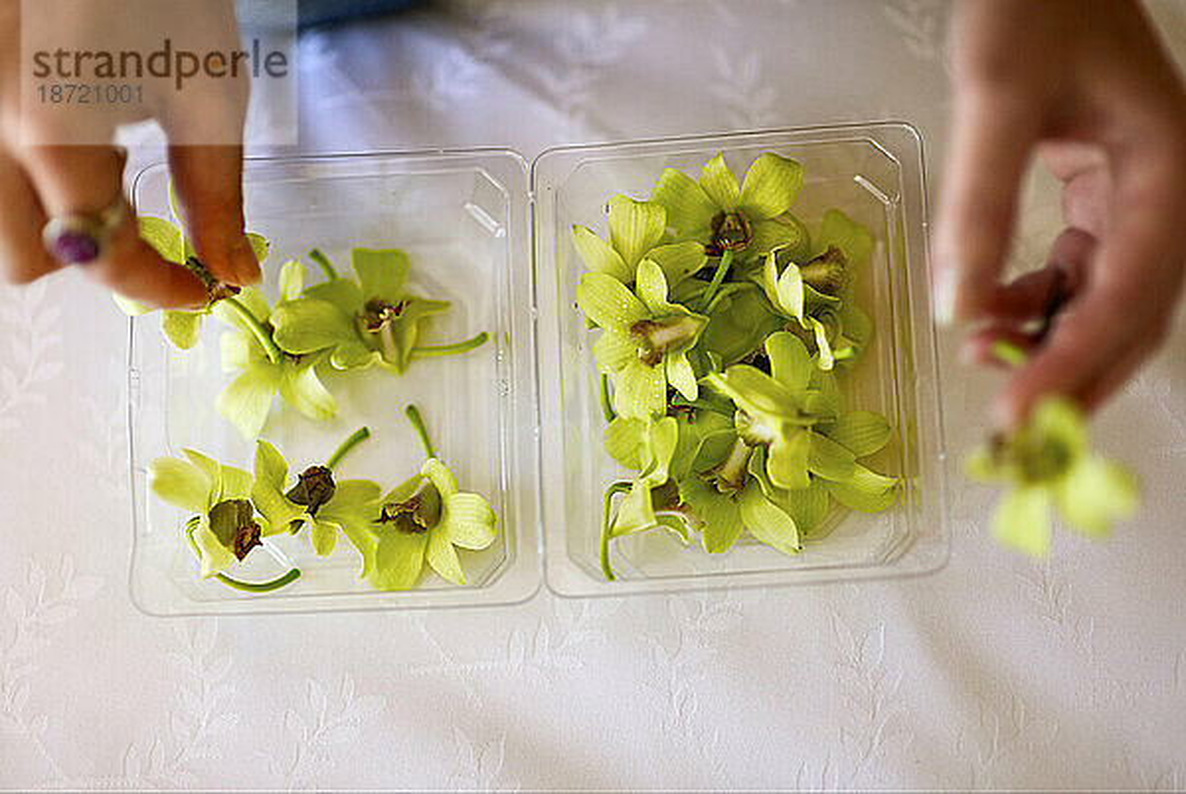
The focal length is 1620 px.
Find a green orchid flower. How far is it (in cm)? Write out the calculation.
Position in the image: (362, 317)
Edges: (273, 313), (487, 334)
Size in the image = √((487 - 273)² + (334 - 313)²) = 215 px
Real size ≈ 6.7 cm
Depth = focal length × real size / size in the image = 1620 × 6.7 / 215 = 50.5 cm
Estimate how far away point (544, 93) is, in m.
0.527
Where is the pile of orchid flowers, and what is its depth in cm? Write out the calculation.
Position in the image: (732, 360)
Edges: (704, 166), (756, 538)
Size in the image = √((756 - 704)² + (538 - 166)²) = 376 px
Real size ≈ 10.8 cm
Depth = focal length × real size / size in the image = 1620 × 10.8 / 376 = 46.5 cm
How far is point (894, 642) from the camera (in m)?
0.494
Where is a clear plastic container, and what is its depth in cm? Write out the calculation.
Position in the image: (534, 368)
Edges: (131, 415), (931, 326)
Size in the image = √((931 - 131)² + (415 - 326)²) = 805 px
Real size ≈ 25.0 cm
Depth = focal length × real size / size in the image = 1620 × 25.0 / 805 = 50.3 cm
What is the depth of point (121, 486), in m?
0.517
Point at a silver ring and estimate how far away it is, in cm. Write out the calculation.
Position in the image: (84, 234)
Edges: (46, 249), (127, 212)
Size in the image = √((127 - 46)² + (249 - 212)²) = 89 px
Real size ≈ 2.1 cm
Depth = focal length × real size / size in the image = 1620 × 2.1 / 89 = 38.2 cm
